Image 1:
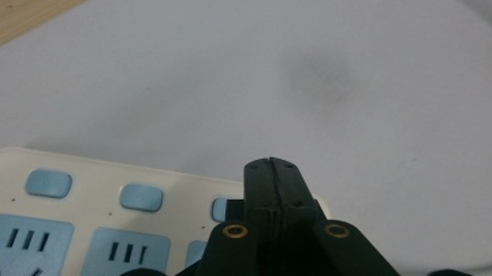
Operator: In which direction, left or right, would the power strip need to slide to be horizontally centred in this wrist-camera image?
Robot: right
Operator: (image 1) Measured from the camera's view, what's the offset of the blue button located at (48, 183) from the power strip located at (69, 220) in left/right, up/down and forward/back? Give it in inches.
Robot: left: 0.5 inches; up: 0.6 inches; forward: 0.1 inches
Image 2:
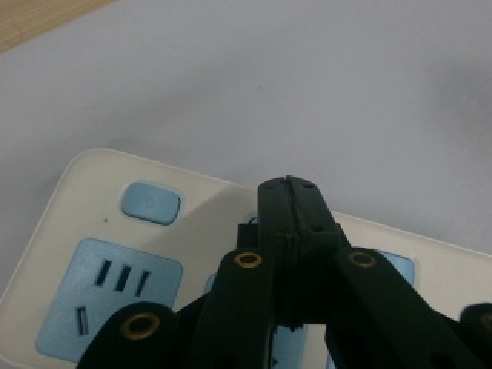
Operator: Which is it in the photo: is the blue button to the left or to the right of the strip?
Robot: right
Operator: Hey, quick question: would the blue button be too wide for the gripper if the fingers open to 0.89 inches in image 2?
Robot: no
